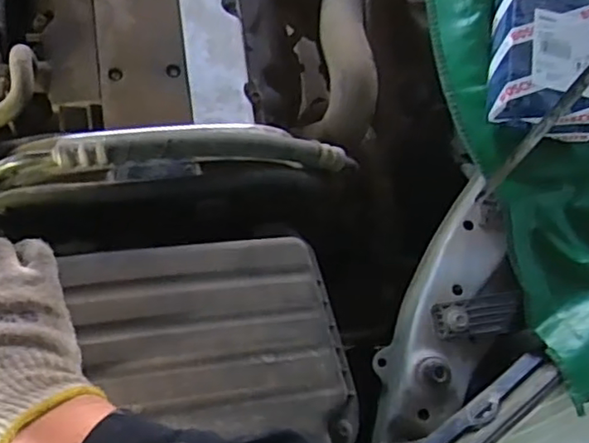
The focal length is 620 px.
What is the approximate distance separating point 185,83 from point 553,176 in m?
0.352

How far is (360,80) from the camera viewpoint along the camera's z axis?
1.965ft

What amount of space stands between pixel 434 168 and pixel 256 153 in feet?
0.844

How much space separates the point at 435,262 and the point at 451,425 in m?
0.143

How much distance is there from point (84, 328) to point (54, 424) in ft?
0.327

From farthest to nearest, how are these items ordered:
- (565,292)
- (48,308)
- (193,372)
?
(565,292)
(193,372)
(48,308)

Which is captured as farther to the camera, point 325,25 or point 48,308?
point 325,25

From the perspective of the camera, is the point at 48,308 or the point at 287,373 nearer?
the point at 48,308

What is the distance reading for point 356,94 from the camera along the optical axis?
23.77 inches

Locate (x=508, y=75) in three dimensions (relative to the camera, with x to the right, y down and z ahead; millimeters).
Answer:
(188, -128, 571)

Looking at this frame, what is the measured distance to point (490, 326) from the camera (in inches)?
21.74

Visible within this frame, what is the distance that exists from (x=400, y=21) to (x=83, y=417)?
1.867ft

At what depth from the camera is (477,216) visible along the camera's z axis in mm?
583

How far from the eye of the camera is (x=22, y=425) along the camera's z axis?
1.208 feet

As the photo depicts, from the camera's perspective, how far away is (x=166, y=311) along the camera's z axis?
1.528 ft

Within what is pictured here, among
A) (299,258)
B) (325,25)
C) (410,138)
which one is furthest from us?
(410,138)

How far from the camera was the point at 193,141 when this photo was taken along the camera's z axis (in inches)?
19.45

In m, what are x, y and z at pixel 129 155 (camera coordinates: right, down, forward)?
(-0.129, -0.051, 0.483)

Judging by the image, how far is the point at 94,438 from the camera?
35.9 cm

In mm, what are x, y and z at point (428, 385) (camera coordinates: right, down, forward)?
(109, 134, 515)

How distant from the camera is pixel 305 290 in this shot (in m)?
0.508

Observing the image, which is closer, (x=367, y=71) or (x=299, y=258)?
(x=299, y=258)

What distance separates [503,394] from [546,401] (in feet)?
0.126
